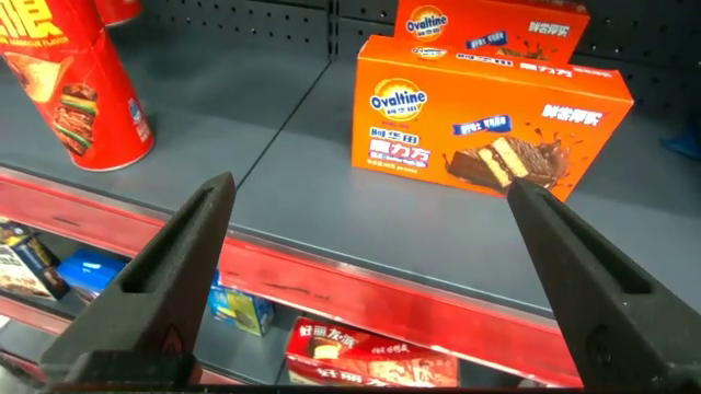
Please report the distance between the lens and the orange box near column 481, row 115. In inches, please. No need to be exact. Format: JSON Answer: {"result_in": 10}
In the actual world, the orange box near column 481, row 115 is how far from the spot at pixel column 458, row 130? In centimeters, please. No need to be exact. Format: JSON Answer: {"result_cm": 2}
